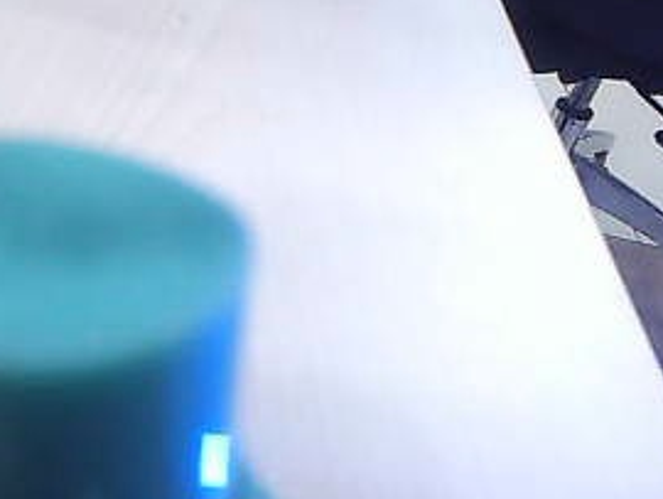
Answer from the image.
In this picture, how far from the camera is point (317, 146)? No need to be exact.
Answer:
It's 272 mm away.
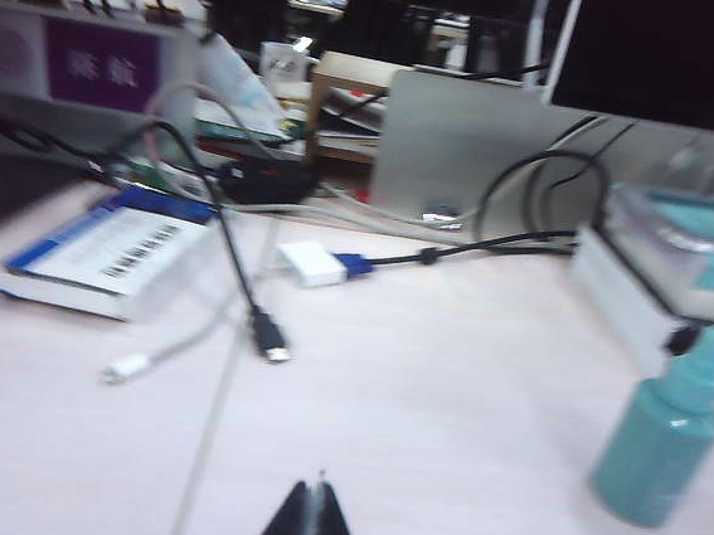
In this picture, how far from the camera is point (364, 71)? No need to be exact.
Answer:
It's 661 mm away.
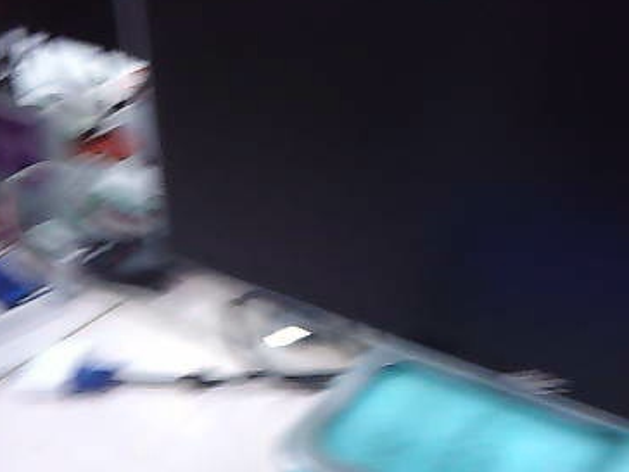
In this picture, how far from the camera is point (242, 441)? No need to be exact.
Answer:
It's 634 mm away.
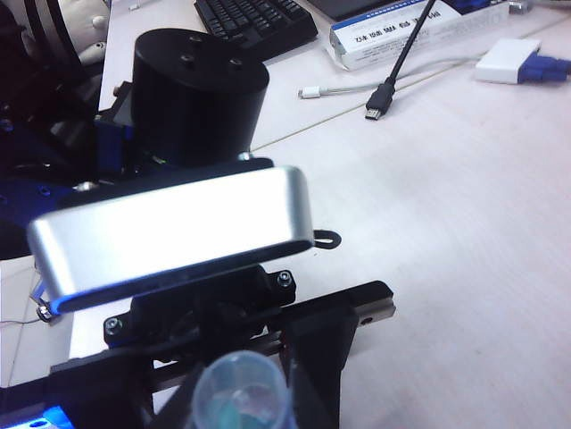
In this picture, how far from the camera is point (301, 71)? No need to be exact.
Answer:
It's 504 mm away.
